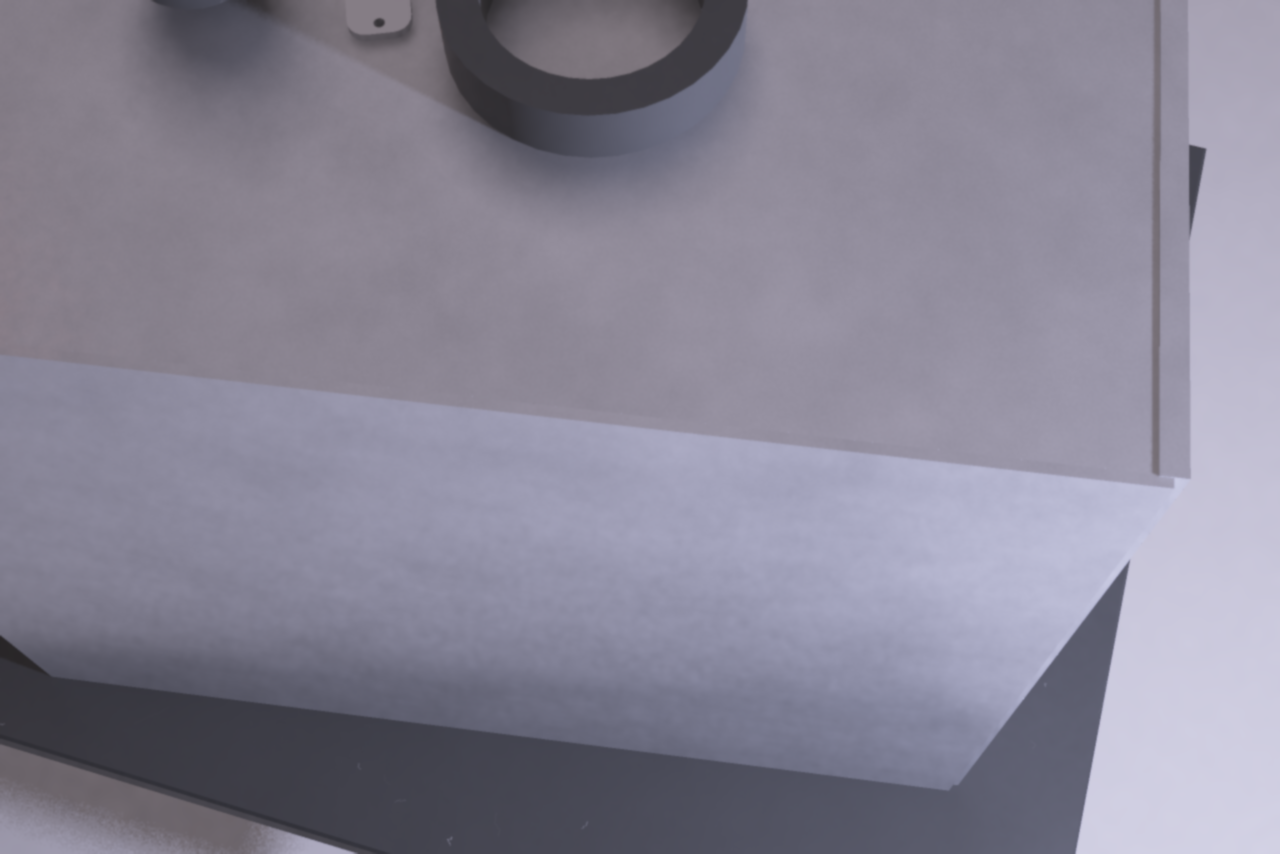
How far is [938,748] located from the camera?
2.675 ft

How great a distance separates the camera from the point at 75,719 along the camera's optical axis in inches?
36.06

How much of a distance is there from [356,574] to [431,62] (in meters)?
0.223

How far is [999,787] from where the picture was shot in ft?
2.932

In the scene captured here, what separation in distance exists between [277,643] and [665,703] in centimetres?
19.0

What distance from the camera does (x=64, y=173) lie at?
550mm

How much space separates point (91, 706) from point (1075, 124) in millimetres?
634

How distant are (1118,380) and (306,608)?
0.384 metres

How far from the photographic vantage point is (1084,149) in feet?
1.801

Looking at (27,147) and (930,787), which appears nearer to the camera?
(27,147)

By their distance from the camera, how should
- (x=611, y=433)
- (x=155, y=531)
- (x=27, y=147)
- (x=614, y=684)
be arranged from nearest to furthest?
(x=611, y=433), (x=27, y=147), (x=155, y=531), (x=614, y=684)

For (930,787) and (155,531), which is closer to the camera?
(155,531)

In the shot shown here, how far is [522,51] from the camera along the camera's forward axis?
0.568m

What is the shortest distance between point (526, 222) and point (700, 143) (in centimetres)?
6.5

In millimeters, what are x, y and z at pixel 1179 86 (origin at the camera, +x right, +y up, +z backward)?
(182, 115, -558)

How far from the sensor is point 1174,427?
19.94 inches

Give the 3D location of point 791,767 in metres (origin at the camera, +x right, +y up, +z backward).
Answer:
(0.082, -0.184, -0.893)

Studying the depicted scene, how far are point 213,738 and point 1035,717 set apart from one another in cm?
45.3

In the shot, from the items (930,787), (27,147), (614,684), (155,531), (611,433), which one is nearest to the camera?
(611,433)

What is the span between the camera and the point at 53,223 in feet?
1.779

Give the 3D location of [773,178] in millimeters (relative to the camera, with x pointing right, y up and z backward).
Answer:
(44, 82, -546)

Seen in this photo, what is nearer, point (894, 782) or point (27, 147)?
point (27, 147)

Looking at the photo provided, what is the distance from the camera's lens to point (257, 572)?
0.697 metres
